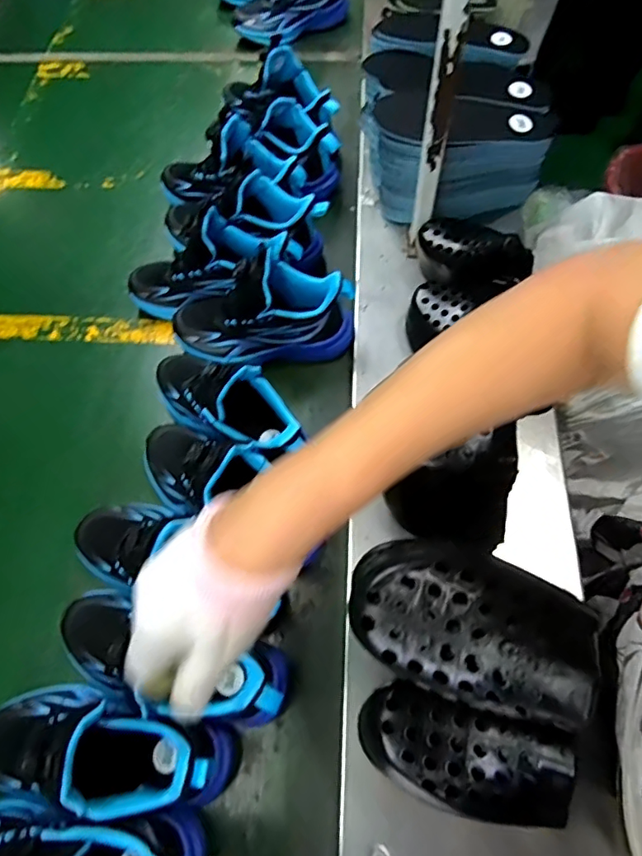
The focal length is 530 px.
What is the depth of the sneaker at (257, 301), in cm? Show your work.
Edge pixels: (173, 320), (353, 319)
Real size across the view ≈ 22.0 cm
Size in pixels = √((353 - 173)² + (320 - 319)²) = 180 px
Depth = focal length × real size / size in pixels = 530 × 22.0 / 180 = 64.8 cm
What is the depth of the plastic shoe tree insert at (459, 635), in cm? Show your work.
Edge pixels: (351, 584), (599, 674)
Real size across the view ≈ 15.9 cm
Size in pixels = √((599 - 351)² + (674 - 584)²) = 264 px
Depth = focal length × real size / size in pixels = 530 × 15.9 / 264 = 31.9 cm
